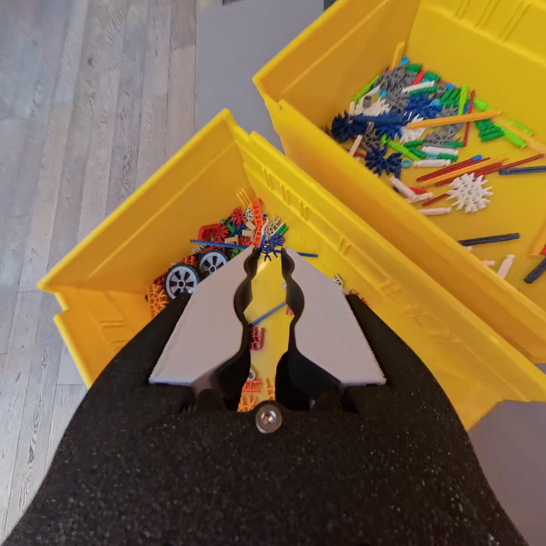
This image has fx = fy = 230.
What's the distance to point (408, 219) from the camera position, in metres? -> 0.148 m
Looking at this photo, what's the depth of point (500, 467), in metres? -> 0.183 m
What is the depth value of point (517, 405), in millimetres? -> 191 mm
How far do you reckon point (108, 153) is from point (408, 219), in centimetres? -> 164.7 cm
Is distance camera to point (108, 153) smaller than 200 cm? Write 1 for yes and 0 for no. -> 1
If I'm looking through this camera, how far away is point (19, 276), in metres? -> 1.227 m
